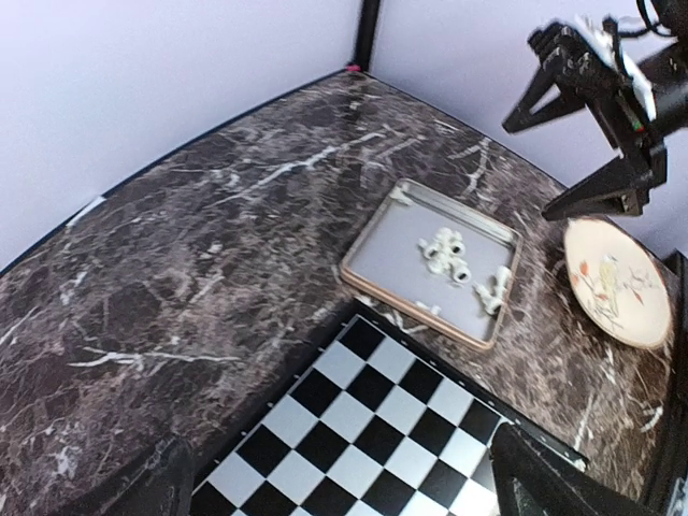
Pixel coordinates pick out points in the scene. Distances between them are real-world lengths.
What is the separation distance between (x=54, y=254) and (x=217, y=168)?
233mm

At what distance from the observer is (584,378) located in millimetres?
319

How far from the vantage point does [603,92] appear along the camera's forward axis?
183 mm

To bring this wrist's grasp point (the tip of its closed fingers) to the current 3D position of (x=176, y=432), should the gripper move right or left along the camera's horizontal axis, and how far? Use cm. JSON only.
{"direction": "left", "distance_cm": 13.2}

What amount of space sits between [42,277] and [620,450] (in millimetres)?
660

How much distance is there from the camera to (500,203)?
463mm

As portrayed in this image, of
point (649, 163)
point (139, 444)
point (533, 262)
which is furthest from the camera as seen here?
point (533, 262)

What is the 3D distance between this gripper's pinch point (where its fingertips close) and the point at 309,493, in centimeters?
18.5

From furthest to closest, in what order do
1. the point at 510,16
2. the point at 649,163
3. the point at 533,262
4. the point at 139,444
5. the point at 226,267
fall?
the point at 510,16
the point at 533,262
the point at 226,267
the point at 139,444
the point at 649,163

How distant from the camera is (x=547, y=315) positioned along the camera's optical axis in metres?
0.364

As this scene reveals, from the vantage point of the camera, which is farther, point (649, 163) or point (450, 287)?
point (450, 287)

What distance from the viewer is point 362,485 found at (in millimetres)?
241

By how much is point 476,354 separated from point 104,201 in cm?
46.1

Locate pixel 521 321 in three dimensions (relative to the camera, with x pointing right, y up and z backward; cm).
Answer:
(20.0, -6.7, -35.7)

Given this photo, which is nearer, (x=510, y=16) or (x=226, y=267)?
(x=226, y=267)

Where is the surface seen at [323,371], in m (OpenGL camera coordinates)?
(-0.009, -0.091, -0.293)

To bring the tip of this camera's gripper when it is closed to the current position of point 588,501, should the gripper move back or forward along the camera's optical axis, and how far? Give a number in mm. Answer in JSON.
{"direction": "back", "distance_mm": 42}

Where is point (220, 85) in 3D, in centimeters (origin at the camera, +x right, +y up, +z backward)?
(-16.8, 25.7, -48.8)

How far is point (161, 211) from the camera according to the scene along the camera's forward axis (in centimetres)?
39.8

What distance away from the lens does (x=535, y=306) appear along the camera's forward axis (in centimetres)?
37.0

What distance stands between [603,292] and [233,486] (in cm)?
45.6

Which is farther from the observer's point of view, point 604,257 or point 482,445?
point 604,257

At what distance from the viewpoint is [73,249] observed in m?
0.353

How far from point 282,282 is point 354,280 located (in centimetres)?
7.0

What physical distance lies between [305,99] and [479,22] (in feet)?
1.088

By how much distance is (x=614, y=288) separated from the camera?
1.254 ft

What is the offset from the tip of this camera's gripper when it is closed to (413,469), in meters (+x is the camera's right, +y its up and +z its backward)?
(0.059, -0.108, -0.158)
